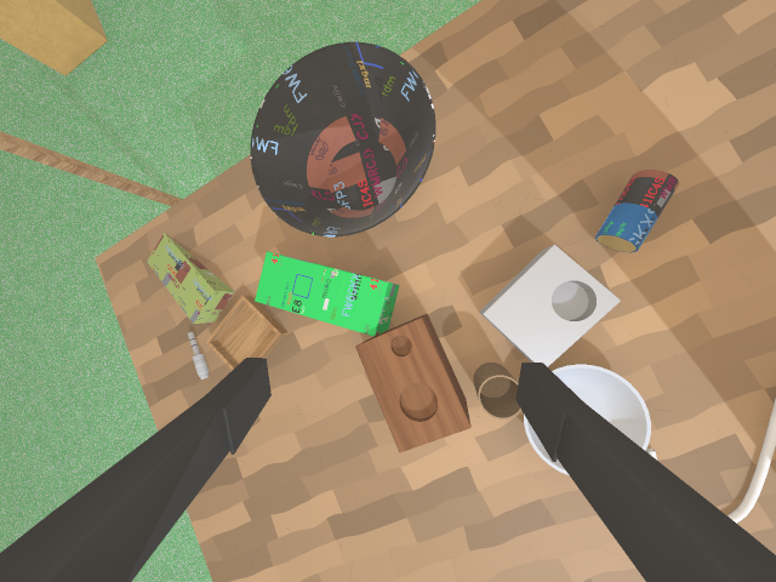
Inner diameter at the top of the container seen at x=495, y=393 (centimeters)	3.3 centimetres
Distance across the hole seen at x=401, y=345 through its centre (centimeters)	1.8 centimetres
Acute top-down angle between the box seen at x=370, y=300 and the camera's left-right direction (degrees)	15°
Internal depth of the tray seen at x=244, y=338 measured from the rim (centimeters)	1.0 centimetres
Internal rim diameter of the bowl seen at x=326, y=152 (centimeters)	16.3 centimetres
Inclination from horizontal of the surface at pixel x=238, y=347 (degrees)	0°
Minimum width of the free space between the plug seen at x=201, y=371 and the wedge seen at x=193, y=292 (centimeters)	2.6 centimetres
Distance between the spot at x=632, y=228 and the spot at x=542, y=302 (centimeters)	9.2 centimetres
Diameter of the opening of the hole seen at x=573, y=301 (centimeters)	3.4 centimetres
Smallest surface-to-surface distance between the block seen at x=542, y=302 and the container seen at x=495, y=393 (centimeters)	2.1 centimetres
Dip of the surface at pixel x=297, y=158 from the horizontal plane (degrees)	58°
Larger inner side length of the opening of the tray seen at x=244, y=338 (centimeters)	6.6 centimetres
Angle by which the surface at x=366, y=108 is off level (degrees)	58°
